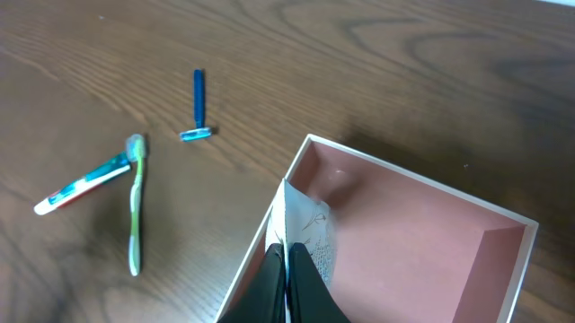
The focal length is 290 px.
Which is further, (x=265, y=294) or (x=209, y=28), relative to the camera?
(x=209, y=28)

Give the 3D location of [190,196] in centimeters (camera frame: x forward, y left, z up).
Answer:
(38.4, 12.4, -4.7)

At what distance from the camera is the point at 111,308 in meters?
0.364

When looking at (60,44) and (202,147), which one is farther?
(60,44)

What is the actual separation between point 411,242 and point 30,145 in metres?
0.592

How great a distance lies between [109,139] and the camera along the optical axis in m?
0.443

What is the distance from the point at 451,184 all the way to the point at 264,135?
227mm

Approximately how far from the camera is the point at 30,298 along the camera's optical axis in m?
0.395

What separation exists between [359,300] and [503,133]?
0.791 ft

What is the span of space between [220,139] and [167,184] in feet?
0.311

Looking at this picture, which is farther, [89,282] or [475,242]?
[89,282]

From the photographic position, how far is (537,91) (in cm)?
32.4

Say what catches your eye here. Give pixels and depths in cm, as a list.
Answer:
- tube (83, 185): 40.8 cm

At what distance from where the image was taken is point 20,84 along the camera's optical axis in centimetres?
52.8

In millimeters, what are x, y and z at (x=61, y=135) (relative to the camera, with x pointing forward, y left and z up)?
(469, 363, 41)

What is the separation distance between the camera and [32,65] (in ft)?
1.754

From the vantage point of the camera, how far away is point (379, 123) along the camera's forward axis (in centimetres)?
35.4

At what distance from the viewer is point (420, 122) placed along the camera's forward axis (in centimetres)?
34.4
